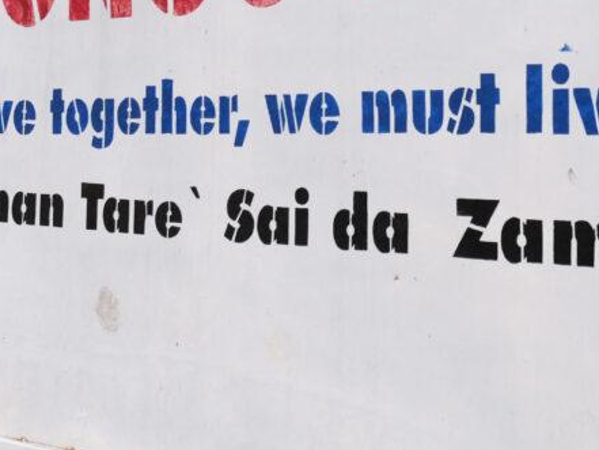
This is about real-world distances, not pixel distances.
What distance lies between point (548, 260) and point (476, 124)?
0.99ft

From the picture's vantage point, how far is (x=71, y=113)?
95.4 inches

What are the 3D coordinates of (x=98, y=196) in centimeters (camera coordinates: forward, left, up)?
(236, 50, 7)

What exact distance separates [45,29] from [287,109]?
799 mm

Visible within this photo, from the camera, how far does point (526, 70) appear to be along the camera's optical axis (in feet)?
5.76

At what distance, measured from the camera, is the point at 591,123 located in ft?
5.54

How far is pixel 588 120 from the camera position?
169 centimetres

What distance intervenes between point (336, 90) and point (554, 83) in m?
0.48

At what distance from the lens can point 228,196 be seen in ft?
7.04

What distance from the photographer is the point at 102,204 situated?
2.35 m

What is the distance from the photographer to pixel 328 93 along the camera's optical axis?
6.58 ft

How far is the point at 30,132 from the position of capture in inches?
98.4

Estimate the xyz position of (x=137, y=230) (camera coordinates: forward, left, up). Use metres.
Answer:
(2.29, 0.39, -0.01)

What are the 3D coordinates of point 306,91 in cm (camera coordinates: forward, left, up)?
(203, -2, 29)

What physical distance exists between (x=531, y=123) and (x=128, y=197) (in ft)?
3.38

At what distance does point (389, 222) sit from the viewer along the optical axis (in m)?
1.91
